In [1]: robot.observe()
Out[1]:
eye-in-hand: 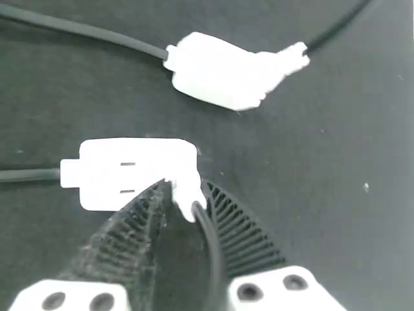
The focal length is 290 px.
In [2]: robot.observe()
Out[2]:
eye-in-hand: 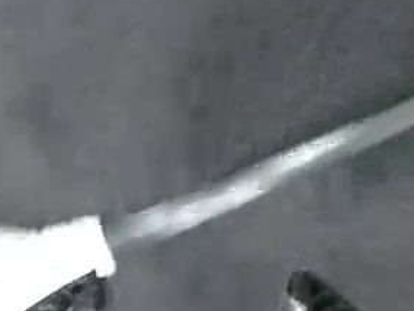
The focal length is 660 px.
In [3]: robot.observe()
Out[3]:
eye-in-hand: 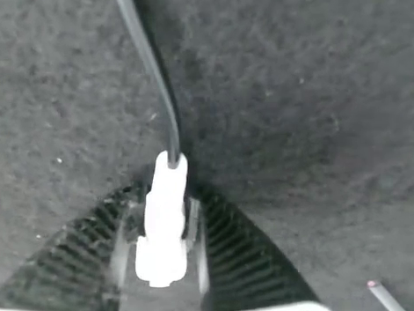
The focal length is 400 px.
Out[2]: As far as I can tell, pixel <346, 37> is 13.2 centimetres from the camera.
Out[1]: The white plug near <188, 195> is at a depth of 11.8 centimetres.
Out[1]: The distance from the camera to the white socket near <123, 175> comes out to 13.1 centimetres.
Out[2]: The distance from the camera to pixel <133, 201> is 14.8 centimetres.
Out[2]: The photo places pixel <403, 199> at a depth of 15.1 centimetres.
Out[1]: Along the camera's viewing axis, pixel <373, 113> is 27.1 centimetres out.
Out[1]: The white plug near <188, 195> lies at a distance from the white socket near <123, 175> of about 3.3 centimetres.
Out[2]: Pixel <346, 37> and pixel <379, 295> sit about 6.7 centimetres from each other.
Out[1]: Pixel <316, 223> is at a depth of 22.0 centimetres.
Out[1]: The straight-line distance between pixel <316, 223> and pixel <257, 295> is 16.3 centimetres.
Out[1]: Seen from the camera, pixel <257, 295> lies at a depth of 7.5 centimetres.
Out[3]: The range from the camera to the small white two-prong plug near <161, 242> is 11.3 centimetres.
